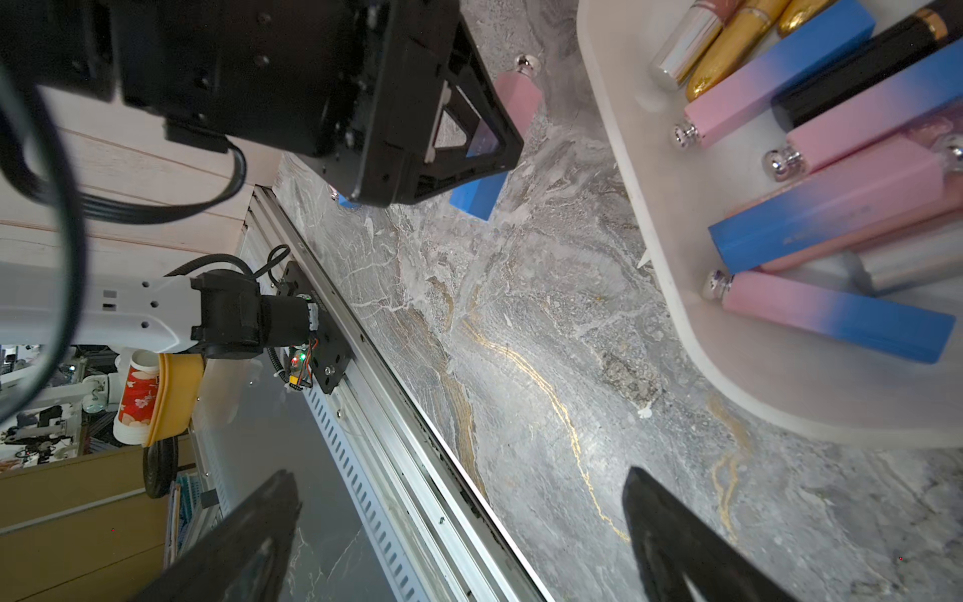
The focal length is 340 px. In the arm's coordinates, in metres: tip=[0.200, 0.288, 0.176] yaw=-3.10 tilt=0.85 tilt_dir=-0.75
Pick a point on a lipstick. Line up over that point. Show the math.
Lipstick: pixel (700, 26)
Going straight down, the gripper lands at: (621, 401)
Gap right in the picture: about 0.055 m
Gap up in the picture: about 0.205 m
Picture right, in the arm's axes = (cos(yaw), sin(yaw)) = (cos(-3.10), sin(-3.10)) = (-0.999, -0.042)
Picture up, in the arm's axes = (-sin(yaw), cos(yaw)) = (0.042, -0.999)
Move = gap right * picture right + gap up * picture up = 0.055 * (-0.999, -0.042) + 0.205 * (0.042, -0.999) = (-0.046, -0.207) m
Goal = tip + move = (0.200, 0.288) + (-0.046, -0.207) = (0.154, 0.081) m
Distance to move = sqrt((-0.046)^2 + (-0.207)^2) = 0.212 m
Lined up to begin with (within 0.02 m)? 0.212 >= 0.02, so no
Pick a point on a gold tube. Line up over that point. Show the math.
Gold tube: pixel (750, 23)
Going straight down, the gripper lands at: (621, 401)
Gap right in the picture: about 0.075 m
Gap up in the picture: about 0.195 m
Picture right, in the arm's axes = (cos(yaw), sin(yaw)) = (cos(-3.10), sin(-3.10)) = (-0.999, -0.042)
Picture up, in the arm's axes = (-sin(yaw), cos(yaw)) = (0.042, -0.999)
Move = gap right * picture right + gap up * picture up = 0.075 * (-0.999, -0.042) + 0.195 * (0.042, -0.999) = (-0.067, -0.198) m
Goal = tip + move = (0.200, 0.288) + (-0.067, -0.198) = (0.133, 0.090) m
Distance to move = sqrt((-0.067)^2 + (-0.198)^2) = 0.209 m
Lined up to begin with (within 0.02 m)? 0.209 >= 0.02, so no
